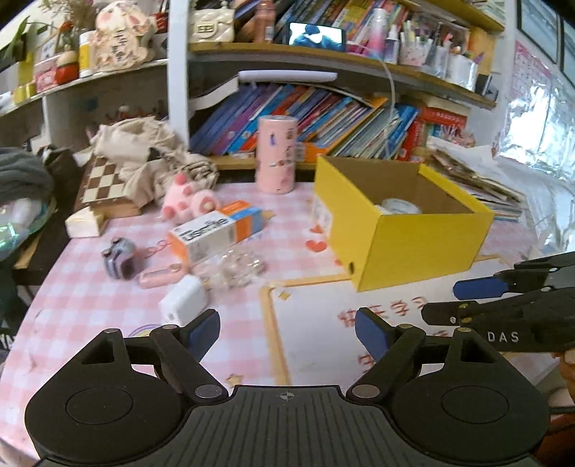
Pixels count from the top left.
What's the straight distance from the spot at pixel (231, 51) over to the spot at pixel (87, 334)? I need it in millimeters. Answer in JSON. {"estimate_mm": 610}
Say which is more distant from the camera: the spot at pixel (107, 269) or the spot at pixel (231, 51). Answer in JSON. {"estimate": "spot at pixel (231, 51)"}
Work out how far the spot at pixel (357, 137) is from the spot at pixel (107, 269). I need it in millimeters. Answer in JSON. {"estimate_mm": 675}
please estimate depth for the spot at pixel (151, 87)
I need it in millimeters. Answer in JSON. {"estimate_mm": 664}
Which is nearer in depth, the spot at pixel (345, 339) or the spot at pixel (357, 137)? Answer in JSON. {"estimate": "spot at pixel (345, 339)"}
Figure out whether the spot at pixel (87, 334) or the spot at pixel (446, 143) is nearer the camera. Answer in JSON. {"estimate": "spot at pixel (87, 334)"}
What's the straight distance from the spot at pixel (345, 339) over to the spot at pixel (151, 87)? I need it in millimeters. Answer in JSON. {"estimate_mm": 880}
